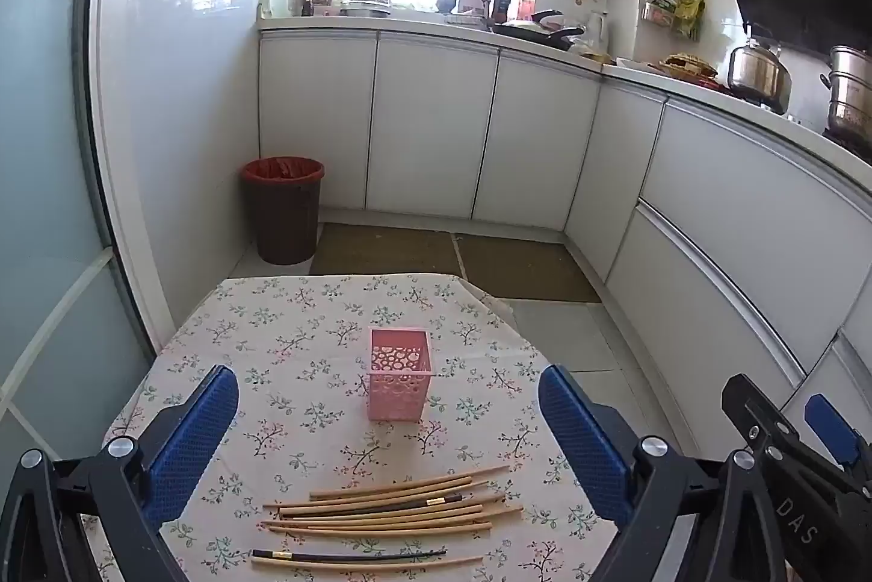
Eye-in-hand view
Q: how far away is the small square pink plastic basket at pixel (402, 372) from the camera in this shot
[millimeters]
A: 399 millimeters
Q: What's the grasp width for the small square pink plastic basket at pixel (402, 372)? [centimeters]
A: 7 centimeters
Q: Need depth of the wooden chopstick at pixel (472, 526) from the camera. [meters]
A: 0.33 meters
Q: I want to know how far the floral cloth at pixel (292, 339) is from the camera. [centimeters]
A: 56 centimeters
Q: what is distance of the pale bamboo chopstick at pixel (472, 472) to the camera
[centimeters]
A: 39 centimeters
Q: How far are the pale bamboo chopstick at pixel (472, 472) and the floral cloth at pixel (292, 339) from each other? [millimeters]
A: 333 millimeters
